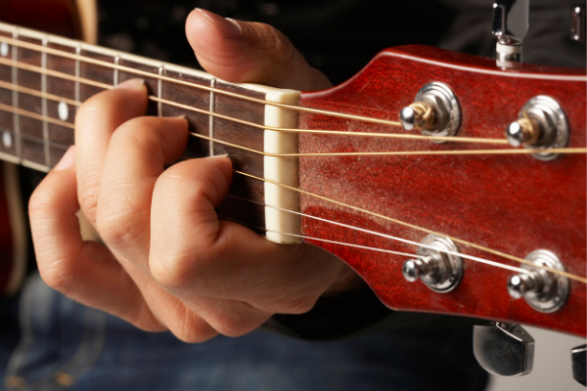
depth of the fret wire located at (45, 107)

Seen from the camera, the fret wire located at (45, 107) lies at a depth of 0.329 meters.

Work out how long the fret wire located at (45, 107) is.

Measured along its longest side, the fret wire located at (45, 107) is about 0.047 meters.

